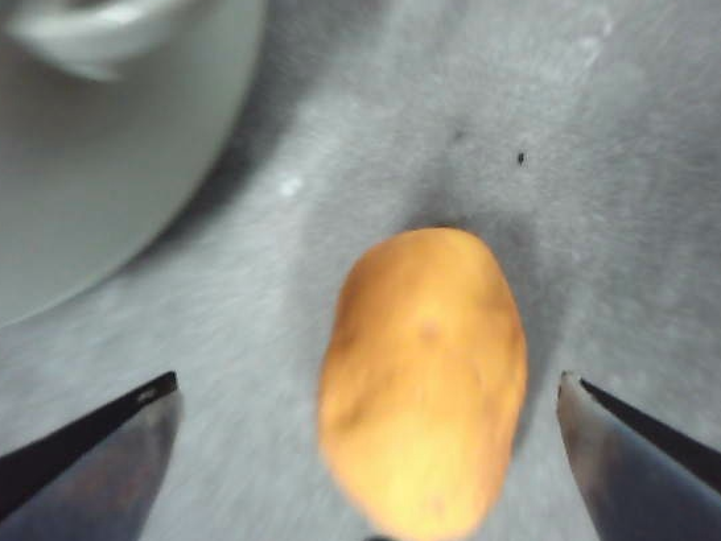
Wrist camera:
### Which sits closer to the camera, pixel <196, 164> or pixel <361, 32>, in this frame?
pixel <196, 164>

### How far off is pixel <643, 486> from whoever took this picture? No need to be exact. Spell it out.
ninety-eight millimetres

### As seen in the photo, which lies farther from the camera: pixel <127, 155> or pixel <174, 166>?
pixel <174, 166>

